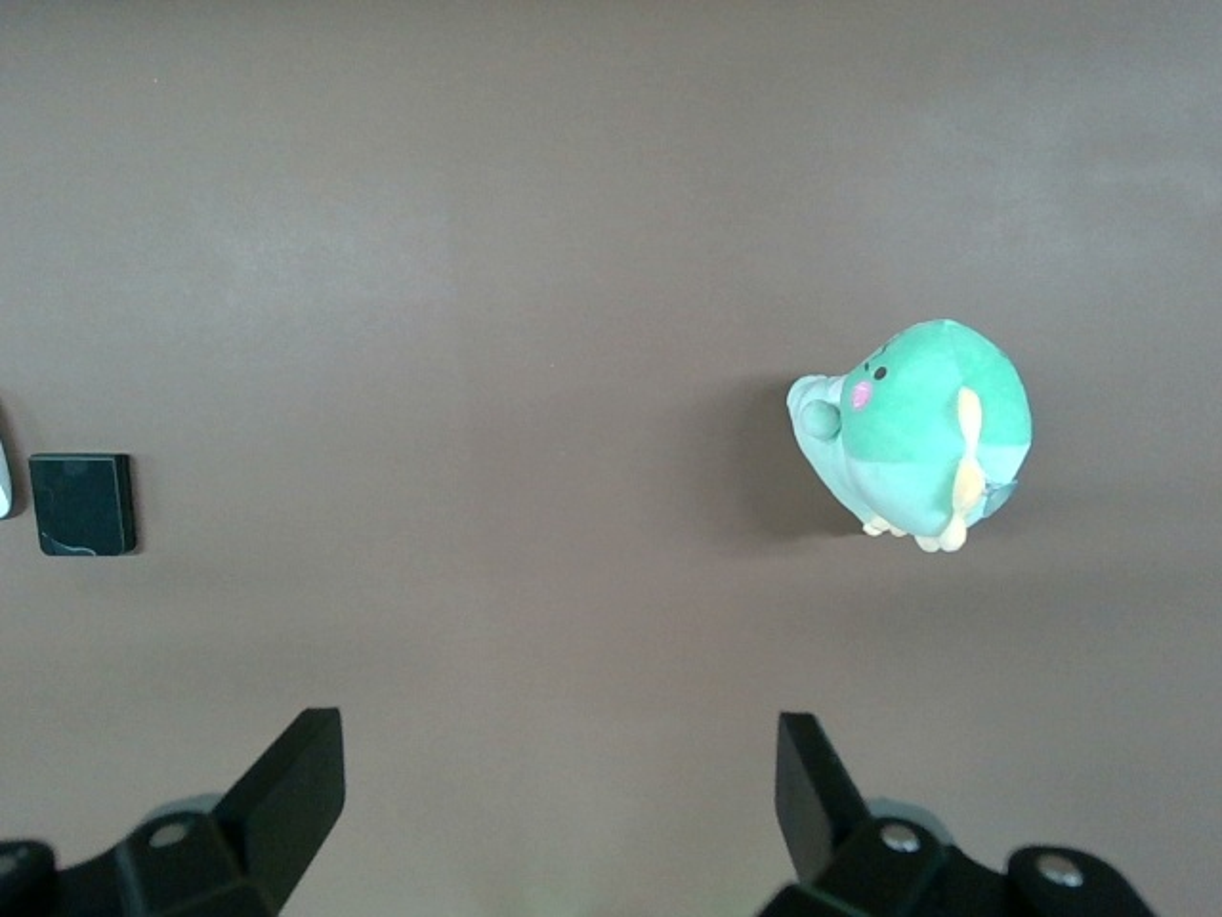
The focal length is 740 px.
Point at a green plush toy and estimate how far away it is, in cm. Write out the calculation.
Position in the image: (919, 438)
Endpoints: (880, 348), (965, 532)
Apparent span = sqrt((965 - 880)**2 + (532 - 348)**2) = 203 px
True span ~ 11.5 cm
Depth = focal length * true span / apparent span = 740 * 11.5 / 203 = 41.9 cm
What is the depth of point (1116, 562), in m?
0.59
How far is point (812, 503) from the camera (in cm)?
58.9
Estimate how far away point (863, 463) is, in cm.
43.7
